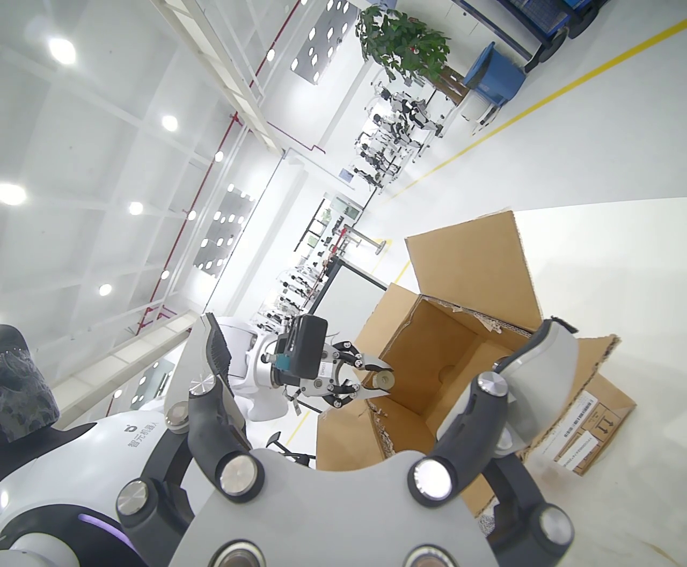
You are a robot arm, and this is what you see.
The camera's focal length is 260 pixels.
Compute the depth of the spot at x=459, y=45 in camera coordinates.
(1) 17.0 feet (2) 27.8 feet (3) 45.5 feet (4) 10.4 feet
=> 4
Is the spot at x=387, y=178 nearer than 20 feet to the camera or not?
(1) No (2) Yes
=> 2
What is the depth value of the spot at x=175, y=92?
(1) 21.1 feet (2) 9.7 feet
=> 2
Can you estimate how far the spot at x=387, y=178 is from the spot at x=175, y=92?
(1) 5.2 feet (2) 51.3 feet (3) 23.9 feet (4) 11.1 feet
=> 4
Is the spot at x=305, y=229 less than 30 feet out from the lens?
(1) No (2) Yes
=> 2
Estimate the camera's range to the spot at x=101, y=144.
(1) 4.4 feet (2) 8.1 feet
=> 2
